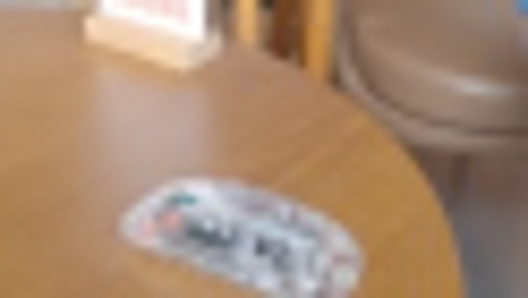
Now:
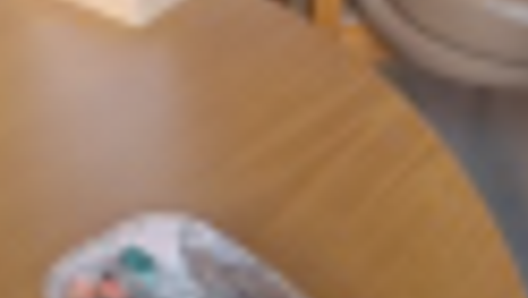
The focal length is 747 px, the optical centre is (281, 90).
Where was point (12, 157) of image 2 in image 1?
[109, 140]
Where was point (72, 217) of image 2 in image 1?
[154, 170]
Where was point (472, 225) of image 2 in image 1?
[410, 180]
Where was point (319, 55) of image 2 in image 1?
[311, 91]
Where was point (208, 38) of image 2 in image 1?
[235, 79]
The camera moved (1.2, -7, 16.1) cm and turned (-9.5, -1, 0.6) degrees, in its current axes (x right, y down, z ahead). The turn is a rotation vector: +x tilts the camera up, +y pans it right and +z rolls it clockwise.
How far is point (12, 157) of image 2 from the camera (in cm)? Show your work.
Same point in image 1: (109, 140)
Lens distortion: too large to triangulate
Depth ≈ 28.9 cm
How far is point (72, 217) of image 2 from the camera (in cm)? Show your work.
Same point in image 1: (154, 170)
Lens distortion: too large to triangulate
Depth ≈ 26.4 cm
